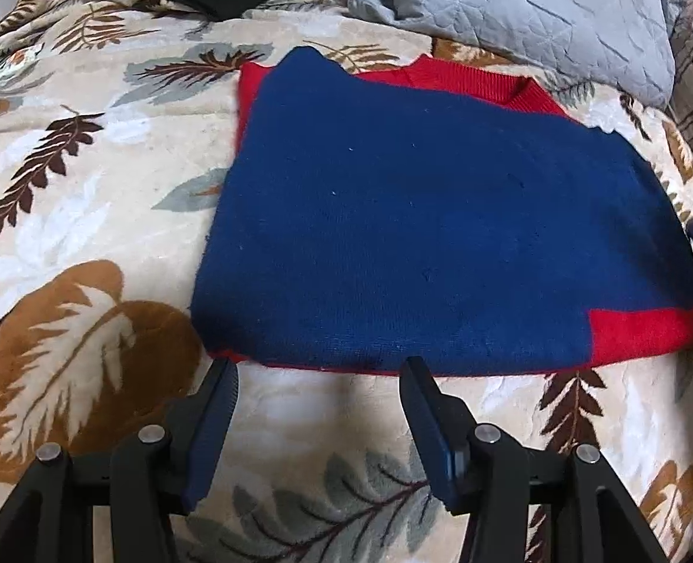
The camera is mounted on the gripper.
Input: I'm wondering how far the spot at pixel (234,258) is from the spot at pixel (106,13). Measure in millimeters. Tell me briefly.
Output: It's about 504 mm.
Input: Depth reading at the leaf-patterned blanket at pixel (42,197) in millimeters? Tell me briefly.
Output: 183 mm from the camera.
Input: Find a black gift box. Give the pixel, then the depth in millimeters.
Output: I don't see a black gift box.
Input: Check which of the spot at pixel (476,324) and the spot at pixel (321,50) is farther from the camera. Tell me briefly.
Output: The spot at pixel (321,50) is the more distant one.
